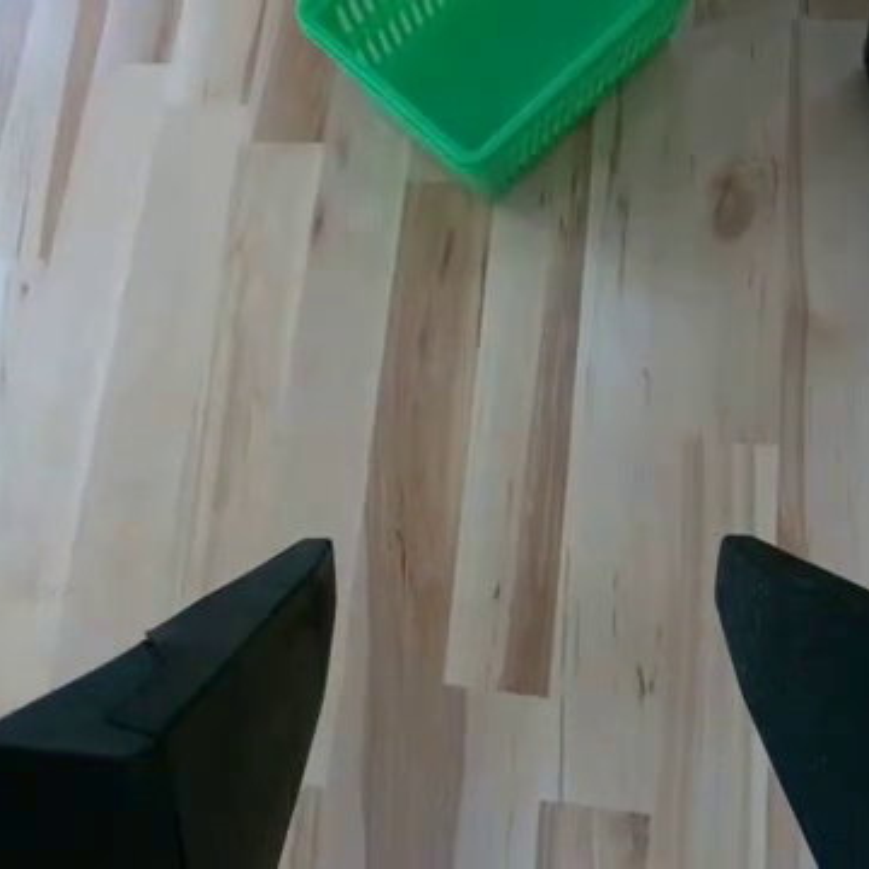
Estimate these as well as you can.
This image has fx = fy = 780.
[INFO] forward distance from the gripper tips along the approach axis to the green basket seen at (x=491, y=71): 32.6 cm
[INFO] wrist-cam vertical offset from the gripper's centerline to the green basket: 9.6 cm up
